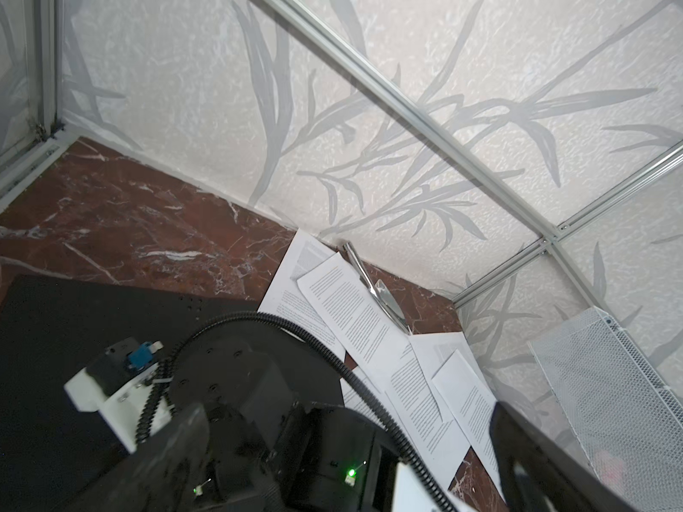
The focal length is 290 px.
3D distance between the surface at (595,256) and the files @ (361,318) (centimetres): 67.6
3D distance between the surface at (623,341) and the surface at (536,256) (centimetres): 31.7
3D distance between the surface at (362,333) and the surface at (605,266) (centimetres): 68.1
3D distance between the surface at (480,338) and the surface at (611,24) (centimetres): 81.3
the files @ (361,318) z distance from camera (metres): 0.720
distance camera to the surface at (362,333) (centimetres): 69.1
